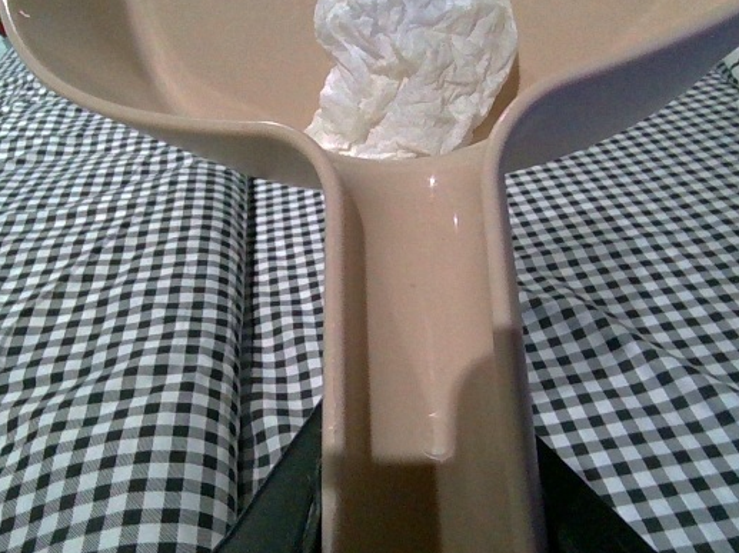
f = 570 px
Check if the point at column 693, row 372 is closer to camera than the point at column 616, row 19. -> No
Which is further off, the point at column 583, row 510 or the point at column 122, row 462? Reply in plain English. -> Measured from the camera, the farther of the point at column 583, row 510 and the point at column 122, row 462 is the point at column 122, row 462.
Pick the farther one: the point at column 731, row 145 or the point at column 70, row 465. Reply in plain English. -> For the point at column 731, row 145 versus the point at column 70, row 465, the deeper object is the point at column 731, row 145.
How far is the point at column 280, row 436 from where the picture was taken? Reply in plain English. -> The scene depth at the point at column 280, row 436 is 0.442 metres.
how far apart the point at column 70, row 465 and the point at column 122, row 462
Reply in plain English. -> The vector from the point at column 70, row 465 to the point at column 122, row 462 has a length of 0.034 metres.
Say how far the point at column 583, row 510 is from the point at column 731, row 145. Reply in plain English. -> The real-world distance between the point at column 583, row 510 and the point at column 731, row 145 is approximately 0.785 metres.
